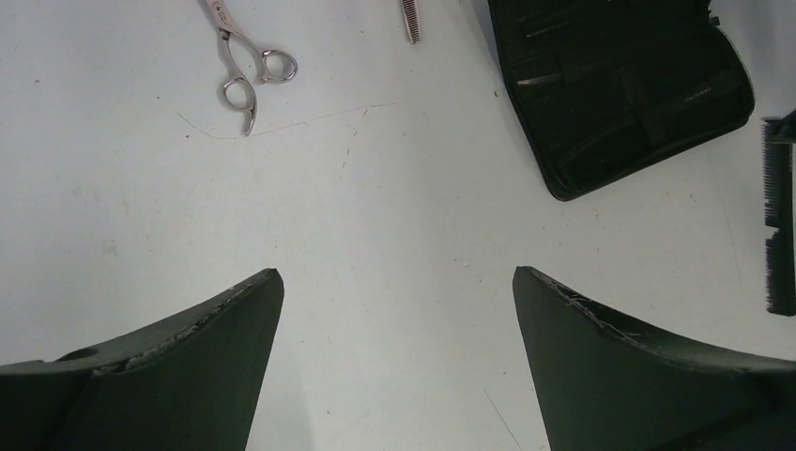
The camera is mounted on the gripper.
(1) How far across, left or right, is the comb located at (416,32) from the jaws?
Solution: 1.5 cm to the right.
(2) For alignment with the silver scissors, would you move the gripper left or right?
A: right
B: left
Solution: B
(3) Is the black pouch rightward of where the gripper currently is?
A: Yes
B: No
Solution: A
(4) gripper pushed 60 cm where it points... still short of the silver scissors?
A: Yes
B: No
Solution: B
